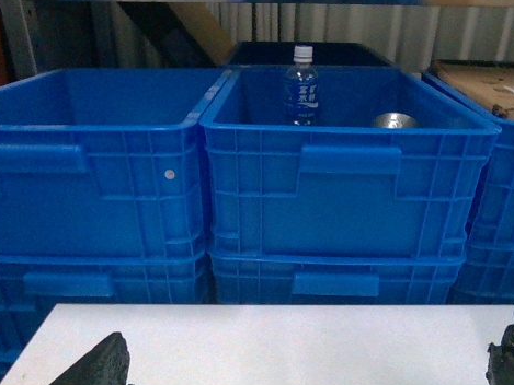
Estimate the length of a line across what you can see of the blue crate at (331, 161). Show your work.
Actual span ≈ 29.5 cm
Opposite edges: (210, 161), (486, 161)
Span in pixels = 486 − 210 = 276 px
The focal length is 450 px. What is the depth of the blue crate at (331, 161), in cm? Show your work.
Depth = focal length × actual span / span in pixels = 450 × 29.5 / 276 = 48.1 cm
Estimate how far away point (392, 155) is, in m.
0.453
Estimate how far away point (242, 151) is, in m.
0.466
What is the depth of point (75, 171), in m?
0.450
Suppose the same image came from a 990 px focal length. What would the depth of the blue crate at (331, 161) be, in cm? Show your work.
Depth = focal length × actual span / span in pixels = 990 × 29.5 / 276 = 105.8 cm
